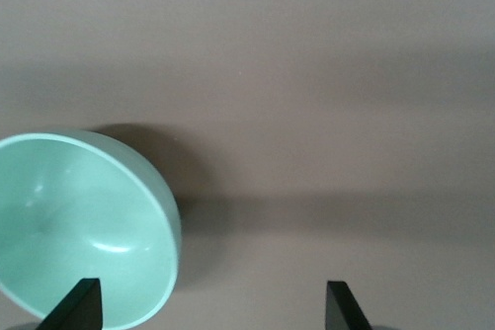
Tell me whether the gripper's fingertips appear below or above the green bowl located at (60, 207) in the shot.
below
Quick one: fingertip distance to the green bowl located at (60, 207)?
approximately 153 mm
